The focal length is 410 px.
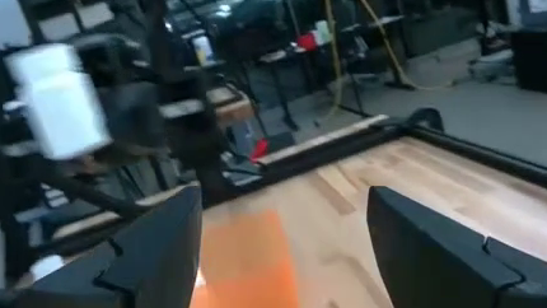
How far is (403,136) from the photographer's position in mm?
771

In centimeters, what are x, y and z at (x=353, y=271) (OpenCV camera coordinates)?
(8.3, 12.3, 44.5)

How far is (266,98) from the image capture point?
14.720ft

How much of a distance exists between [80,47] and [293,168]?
465 mm

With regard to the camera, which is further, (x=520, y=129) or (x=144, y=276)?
(x=520, y=129)

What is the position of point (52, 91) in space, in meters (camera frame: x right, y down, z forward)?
(-0.166, -0.047, 0.301)

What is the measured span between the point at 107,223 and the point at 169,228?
2.426ft

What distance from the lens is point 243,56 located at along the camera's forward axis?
465.4 centimetres

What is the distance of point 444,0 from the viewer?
184.67 inches

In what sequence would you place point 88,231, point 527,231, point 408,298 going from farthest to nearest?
point 88,231 > point 527,231 > point 408,298

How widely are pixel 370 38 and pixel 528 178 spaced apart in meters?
4.404

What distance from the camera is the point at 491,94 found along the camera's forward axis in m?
3.407

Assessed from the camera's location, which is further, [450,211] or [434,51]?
[434,51]

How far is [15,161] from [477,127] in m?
2.970

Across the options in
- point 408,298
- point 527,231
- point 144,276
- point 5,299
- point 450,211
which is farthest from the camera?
point 450,211

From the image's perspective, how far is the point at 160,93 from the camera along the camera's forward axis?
358 mm

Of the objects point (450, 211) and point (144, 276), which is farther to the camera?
point (450, 211)

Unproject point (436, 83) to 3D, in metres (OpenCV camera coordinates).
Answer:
(1.623, -0.708, 4.184)

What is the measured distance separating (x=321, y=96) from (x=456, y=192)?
4.156 meters

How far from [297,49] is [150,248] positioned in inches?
174.66

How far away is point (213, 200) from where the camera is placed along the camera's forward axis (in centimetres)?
73.7

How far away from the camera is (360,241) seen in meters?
0.493

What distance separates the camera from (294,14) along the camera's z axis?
15.108 ft
